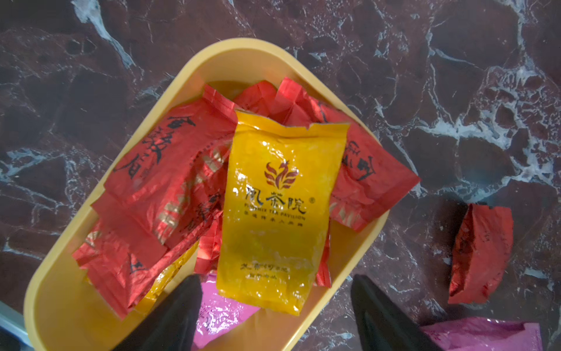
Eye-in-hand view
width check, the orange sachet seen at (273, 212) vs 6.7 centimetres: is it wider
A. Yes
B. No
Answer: B
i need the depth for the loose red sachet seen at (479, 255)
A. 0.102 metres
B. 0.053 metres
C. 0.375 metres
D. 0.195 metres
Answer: D
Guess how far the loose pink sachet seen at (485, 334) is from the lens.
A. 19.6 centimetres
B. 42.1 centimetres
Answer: A
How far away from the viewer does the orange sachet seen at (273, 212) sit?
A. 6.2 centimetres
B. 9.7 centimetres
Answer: B
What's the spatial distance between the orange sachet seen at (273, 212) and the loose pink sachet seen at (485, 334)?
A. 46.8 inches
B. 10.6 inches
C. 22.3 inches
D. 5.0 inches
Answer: B
